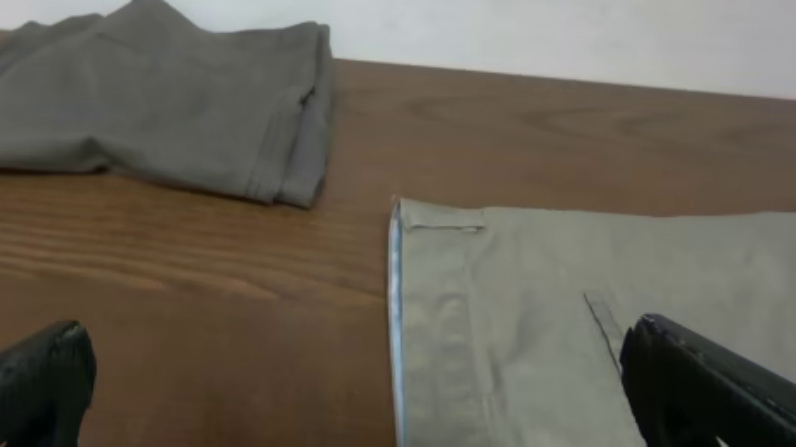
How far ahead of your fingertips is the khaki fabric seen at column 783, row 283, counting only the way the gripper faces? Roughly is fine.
8 in

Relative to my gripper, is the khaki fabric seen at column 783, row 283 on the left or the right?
Right

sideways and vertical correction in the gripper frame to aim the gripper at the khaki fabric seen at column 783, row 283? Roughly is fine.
Right: 11 in; down: 7 in

